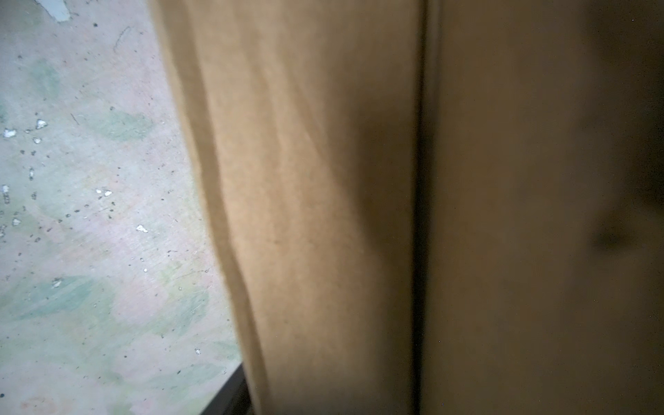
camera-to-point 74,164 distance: 15.3 centimetres
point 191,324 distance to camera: 20.6 centimetres
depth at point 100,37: 14.3 centimetres
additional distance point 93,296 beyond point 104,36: 3.1 centimetres
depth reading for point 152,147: 16.5 centimetres
